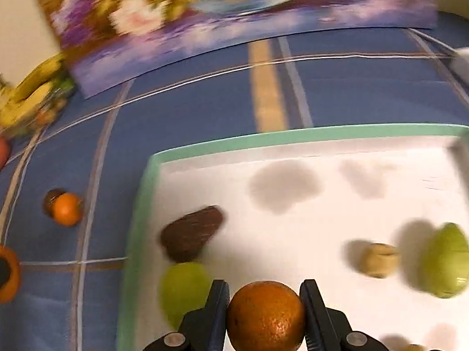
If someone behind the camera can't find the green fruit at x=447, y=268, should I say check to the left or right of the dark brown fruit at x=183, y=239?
right
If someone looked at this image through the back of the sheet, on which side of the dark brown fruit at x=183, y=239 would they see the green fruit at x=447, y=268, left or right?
left
